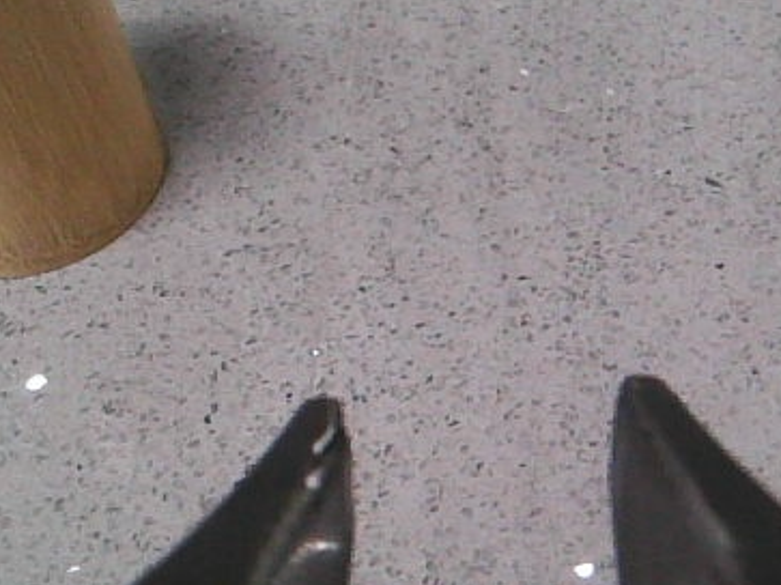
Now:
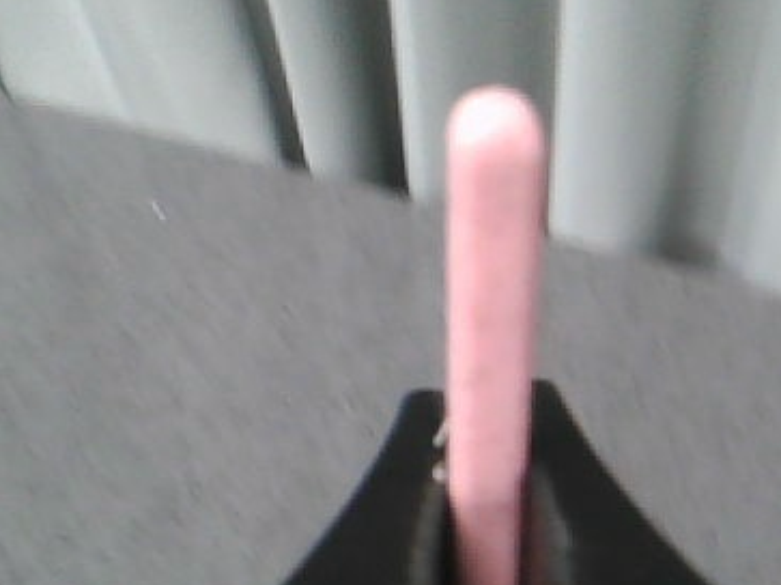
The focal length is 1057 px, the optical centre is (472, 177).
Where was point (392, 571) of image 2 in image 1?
on the gripper
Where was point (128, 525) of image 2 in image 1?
out of view
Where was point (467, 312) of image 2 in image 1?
out of view
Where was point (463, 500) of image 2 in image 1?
moved
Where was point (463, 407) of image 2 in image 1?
moved
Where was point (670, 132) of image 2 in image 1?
out of view
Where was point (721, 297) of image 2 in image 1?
out of view
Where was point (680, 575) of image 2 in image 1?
on the gripper
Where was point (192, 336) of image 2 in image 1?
out of view
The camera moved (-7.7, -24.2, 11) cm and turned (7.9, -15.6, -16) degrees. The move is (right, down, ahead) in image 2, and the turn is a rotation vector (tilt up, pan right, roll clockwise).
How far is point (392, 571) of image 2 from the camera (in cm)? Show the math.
In image 1: it moves with the camera, so can't triangulate
Depth ≈ 7.7 cm
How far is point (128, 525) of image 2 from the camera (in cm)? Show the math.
In image 1: out of view, so can't triangulate
Depth ≈ 42.9 cm
